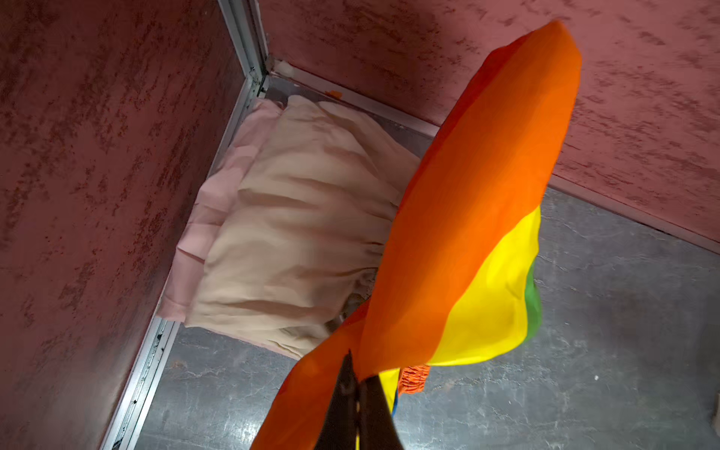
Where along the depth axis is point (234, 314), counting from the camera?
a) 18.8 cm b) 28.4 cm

b

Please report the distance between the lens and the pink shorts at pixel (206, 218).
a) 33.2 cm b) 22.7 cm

a

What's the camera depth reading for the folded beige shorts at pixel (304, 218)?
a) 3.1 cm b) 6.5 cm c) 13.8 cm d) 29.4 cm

d

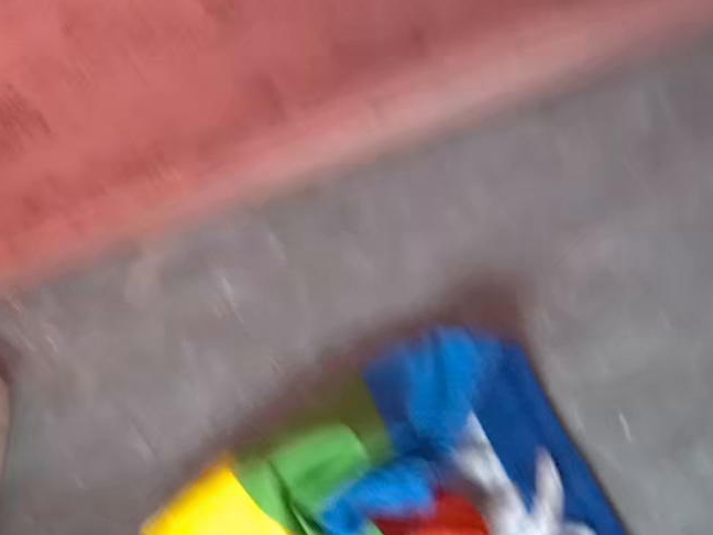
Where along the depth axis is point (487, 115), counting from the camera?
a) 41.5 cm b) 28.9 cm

a

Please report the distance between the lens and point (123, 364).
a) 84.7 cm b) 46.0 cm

b

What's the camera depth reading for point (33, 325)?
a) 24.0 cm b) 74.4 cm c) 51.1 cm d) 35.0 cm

c

